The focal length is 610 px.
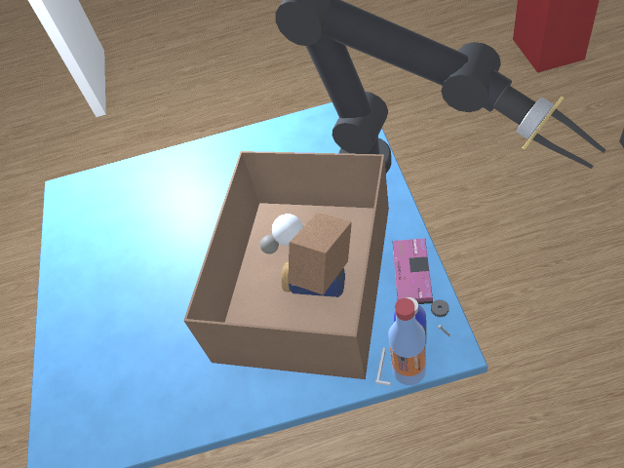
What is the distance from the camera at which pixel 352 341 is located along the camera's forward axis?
1001mm

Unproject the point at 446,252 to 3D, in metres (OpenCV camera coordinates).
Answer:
(0.435, 0.059, 1.990)

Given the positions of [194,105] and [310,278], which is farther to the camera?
[194,105]

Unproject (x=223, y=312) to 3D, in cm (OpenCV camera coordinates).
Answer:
(-17.6, 15.7, 122.5)

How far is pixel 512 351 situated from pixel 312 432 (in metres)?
0.613

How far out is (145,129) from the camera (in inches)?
101.75

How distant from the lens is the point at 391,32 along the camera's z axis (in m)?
1.143

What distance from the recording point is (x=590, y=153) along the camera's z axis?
2139mm

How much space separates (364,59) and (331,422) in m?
1.580

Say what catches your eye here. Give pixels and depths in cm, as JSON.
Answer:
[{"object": "bottle", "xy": [408, 344], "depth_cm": 98.2}, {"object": "ball", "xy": [286, 228], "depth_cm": 125.9}, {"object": "box", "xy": [319, 253], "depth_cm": 107.6}]

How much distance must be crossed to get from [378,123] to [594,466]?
102.6 centimetres

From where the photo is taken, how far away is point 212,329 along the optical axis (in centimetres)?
106.0

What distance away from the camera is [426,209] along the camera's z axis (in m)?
2.106

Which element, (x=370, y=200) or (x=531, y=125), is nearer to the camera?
(x=531, y=125)

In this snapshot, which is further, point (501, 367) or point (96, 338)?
point (501, 367)

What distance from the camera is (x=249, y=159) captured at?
50.79 inches

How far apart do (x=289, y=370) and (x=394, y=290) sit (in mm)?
262

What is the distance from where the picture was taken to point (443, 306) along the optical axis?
1.172 metres
